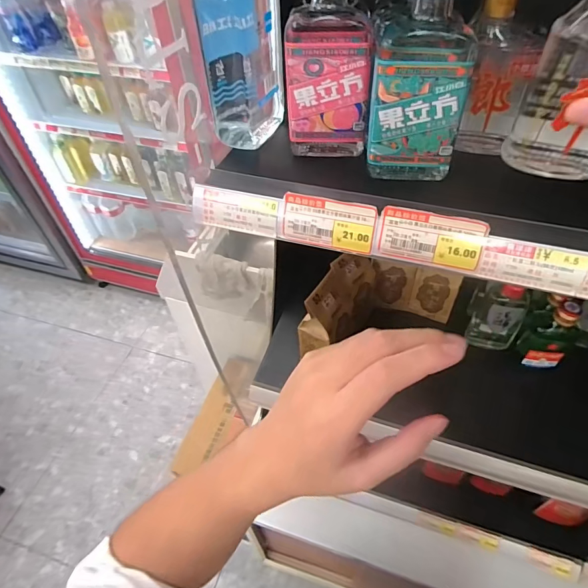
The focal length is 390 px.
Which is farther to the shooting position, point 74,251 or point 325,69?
point 74,251

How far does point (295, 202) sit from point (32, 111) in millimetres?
1945

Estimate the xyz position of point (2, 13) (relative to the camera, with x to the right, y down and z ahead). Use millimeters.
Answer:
(-1062, -1033, 1378)

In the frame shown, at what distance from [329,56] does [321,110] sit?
4.3cm

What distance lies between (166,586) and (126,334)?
2.162m

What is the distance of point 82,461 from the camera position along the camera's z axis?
181.5cm

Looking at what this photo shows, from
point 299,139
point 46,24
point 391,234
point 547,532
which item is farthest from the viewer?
point 46,24

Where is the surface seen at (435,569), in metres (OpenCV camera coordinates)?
(0.263, 0.496, 0.761)

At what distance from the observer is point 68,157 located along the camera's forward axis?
1.865 metres

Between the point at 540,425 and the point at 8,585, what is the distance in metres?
1.780

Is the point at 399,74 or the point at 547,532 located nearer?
the point at 399,74

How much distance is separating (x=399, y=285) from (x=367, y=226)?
369 mm

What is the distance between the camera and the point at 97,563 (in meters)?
0.379

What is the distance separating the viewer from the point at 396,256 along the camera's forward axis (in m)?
0.279

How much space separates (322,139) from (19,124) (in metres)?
1.865

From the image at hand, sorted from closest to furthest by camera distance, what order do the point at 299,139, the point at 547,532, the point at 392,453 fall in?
the point at 392,453 < the point at 299,139 < the point at 547,532

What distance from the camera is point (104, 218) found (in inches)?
87.71

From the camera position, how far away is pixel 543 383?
0.737 m

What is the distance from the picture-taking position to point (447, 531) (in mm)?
725

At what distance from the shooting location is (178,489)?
36.8 cm

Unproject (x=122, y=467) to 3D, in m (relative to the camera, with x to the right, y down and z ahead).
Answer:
(-0.673, 0.673, 1.680)

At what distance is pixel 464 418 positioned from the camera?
0.807 meters

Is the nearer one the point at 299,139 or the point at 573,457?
the point at 299,139
